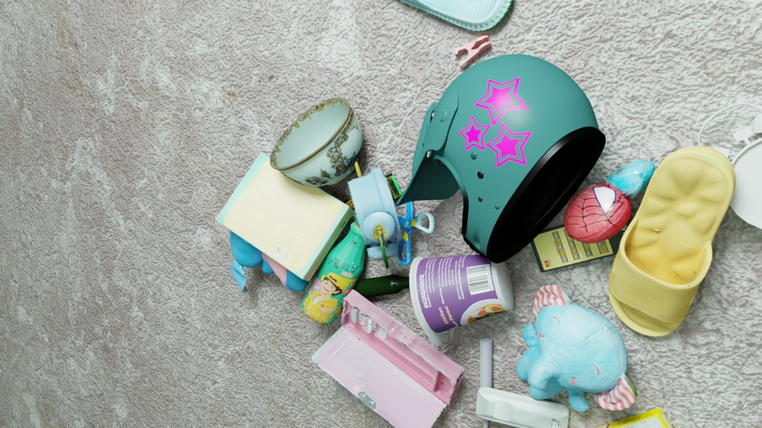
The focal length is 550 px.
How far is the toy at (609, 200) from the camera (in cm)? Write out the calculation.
Edge pixels: (564, 223), (654, 170)
Physical span ~ 12.9 cm
Span in pixels = sqrt((654 - 564)**2 + (223 - 170)**2) = 104 px
Depth = focal length * physical span / span in pixels = 550 * 12.9 / 104 = 68.2 cm
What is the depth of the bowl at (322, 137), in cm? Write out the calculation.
Edge pixels: (274, 145), (362, 145)
Physical span ~ 14.2 cm
Span in pixels = 362 - 274 = 88 px
Depth = focal length * physical span / span in pixels = 550 * 14.2 / 88 = 88.8 cm
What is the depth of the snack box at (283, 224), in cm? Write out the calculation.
Edge pixels: (237, 185), (332, 246)
Physical span ~ 19.1 cm
Span in pixels = sqrt((332 - 237)**2 + (246 - 185)**2) = 113 px
Depth = focal length * physical span / span in pixels = 550 * 19.1 / 113 = 93.0 cm
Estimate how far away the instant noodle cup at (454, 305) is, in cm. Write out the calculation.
Edge pixels: (411, 300), (513, 300)
Physical span ~ 15.0 cm
Span in pixels = 513 - 411 = 102 px
Depth = focal length * physical span / span in pixels = 550 * 15.0 / 102 = 80.9 cm
